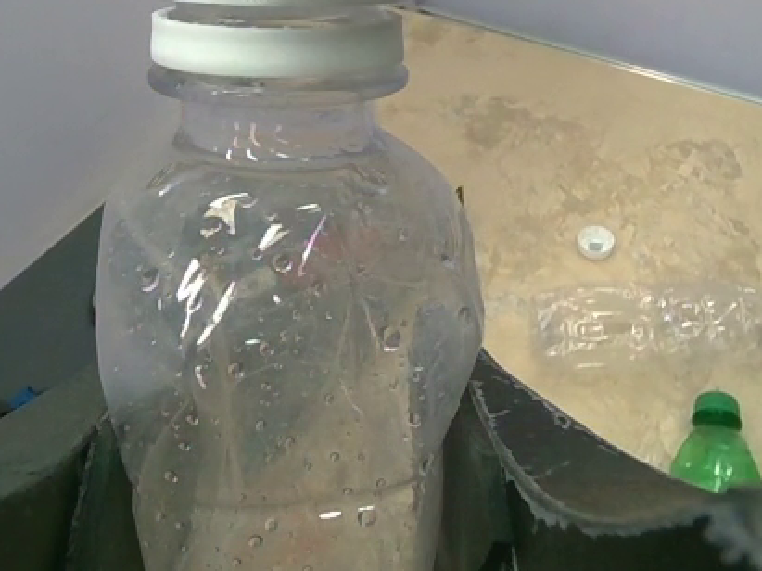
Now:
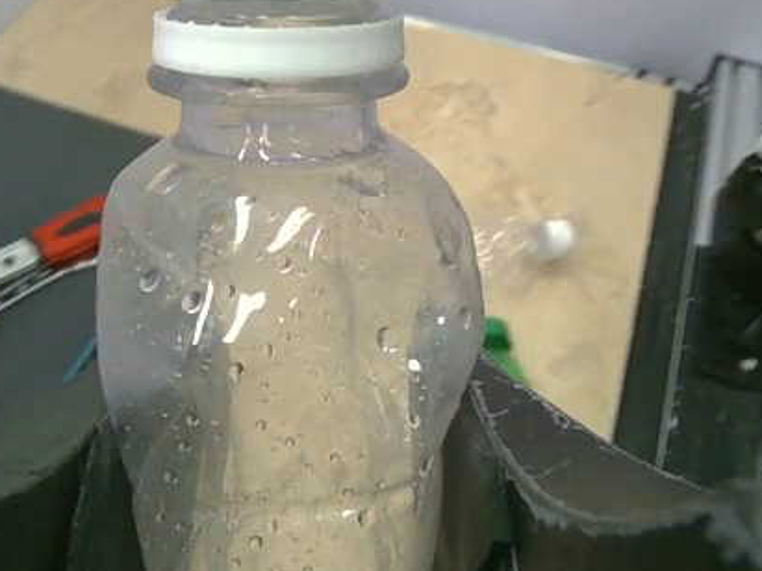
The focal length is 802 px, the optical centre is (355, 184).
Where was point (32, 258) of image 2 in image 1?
hidden
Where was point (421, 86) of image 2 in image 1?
[660, 142]
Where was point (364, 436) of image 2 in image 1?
moved
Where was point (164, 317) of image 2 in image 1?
moved
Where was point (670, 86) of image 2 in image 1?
out of view
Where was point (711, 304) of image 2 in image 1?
out of view
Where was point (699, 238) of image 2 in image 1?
out of view
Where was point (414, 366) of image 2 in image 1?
moved
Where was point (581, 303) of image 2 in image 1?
out of view
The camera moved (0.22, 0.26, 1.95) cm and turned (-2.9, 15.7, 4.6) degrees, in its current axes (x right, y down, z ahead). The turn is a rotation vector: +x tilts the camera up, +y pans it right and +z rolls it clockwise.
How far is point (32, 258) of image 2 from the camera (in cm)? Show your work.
In image 1: hidden, so can't triangulate
Depth by eye ≈ 58.3 cm
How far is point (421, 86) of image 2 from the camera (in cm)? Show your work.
In image 1: (660, 142)
Lens distortion: small
Without the rotation = (660, 142) rotated by (2.9, -15.7, -4.6) degrees = (422, 90)
Shift in y = 90 - 86 = 4 px, too small to triangulate
Depth by eye ≈ 82.0 cm
